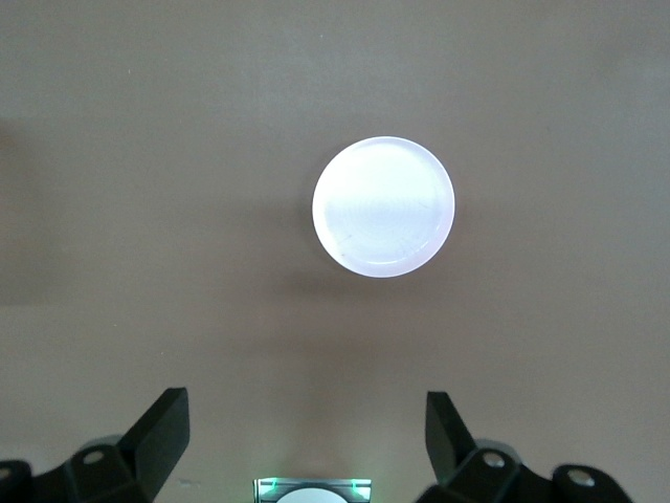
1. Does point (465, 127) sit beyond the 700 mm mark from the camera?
no
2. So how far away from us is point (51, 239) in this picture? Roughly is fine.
56 cm
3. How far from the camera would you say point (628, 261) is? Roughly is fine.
57 cm
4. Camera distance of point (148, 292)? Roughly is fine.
58 cm
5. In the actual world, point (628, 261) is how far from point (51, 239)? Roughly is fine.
81 cm
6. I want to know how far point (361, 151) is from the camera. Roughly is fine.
52 cm
